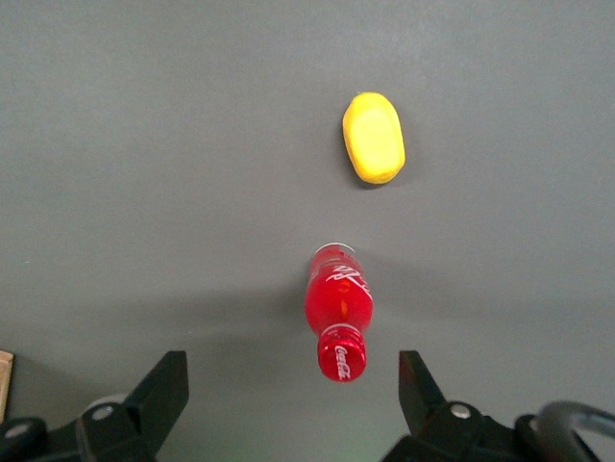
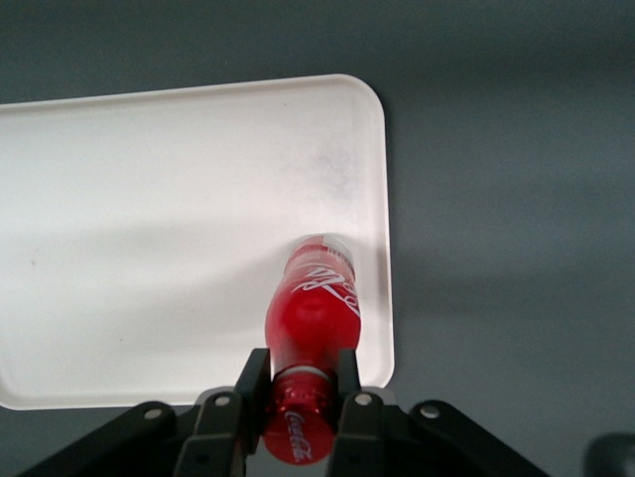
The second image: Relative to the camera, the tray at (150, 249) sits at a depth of 32.1 cm.
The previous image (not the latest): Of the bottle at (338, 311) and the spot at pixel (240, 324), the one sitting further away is the spot at pixel (240, 324).
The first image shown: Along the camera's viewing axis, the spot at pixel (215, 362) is 41.1 cm out.
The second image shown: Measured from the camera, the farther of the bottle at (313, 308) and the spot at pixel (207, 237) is the spot at pixel (207, 237).
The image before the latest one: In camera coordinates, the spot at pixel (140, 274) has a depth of 39.3 cm.
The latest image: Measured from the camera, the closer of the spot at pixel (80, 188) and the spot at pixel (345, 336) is the spot at pixel (345, 336).
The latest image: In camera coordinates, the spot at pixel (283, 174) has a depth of 30.2 cm.
